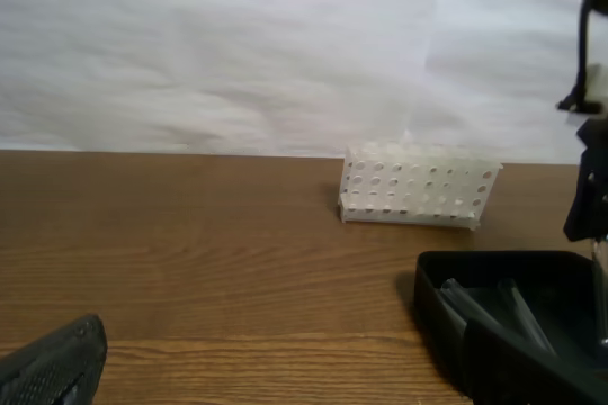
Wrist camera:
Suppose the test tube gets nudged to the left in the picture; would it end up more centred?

yes

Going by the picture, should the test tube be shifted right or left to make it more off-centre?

right

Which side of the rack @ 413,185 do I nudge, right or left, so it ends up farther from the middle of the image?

left

